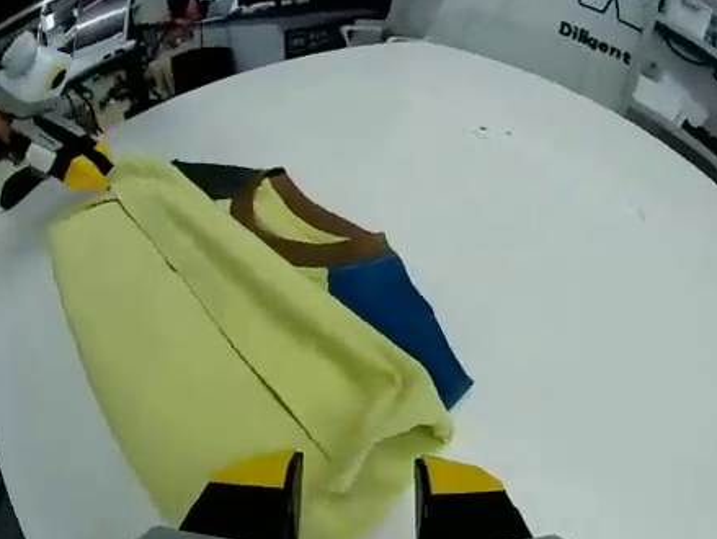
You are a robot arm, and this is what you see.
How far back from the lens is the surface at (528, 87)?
24.8 inches

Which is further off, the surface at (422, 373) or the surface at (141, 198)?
the surface at (141, 198)

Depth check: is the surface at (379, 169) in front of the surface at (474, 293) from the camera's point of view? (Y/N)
N

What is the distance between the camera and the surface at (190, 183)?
10.8 inches

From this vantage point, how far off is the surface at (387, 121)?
15.5 inches

